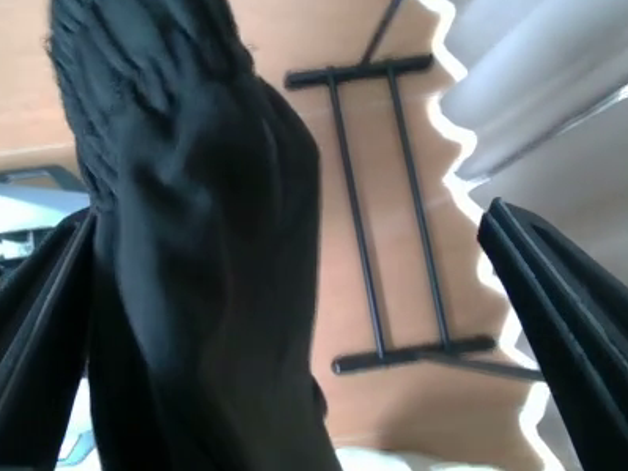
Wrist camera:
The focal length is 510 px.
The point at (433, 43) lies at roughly 136.5 cm from the camera.
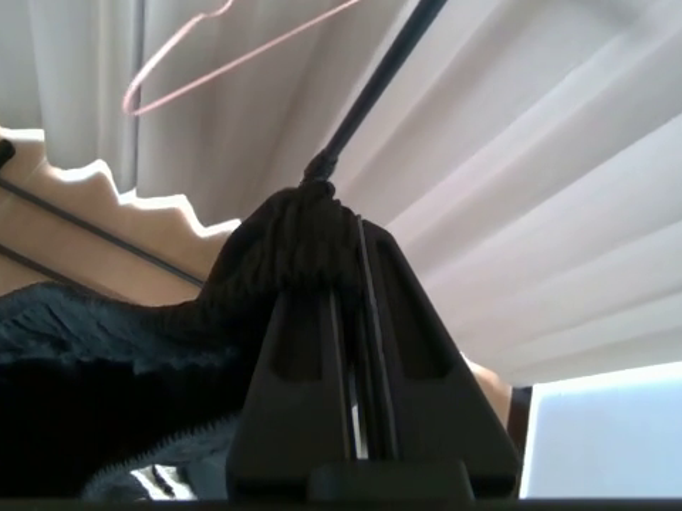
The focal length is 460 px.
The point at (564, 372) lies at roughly 129.4 cm from the camera.
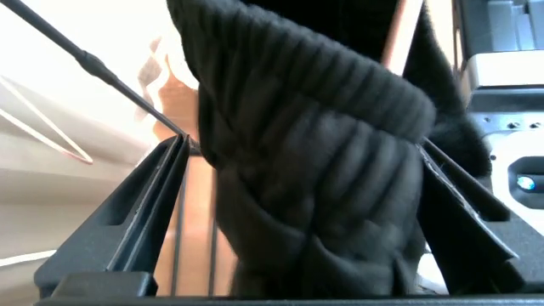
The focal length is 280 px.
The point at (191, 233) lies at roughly 123.7 cm from the camera.
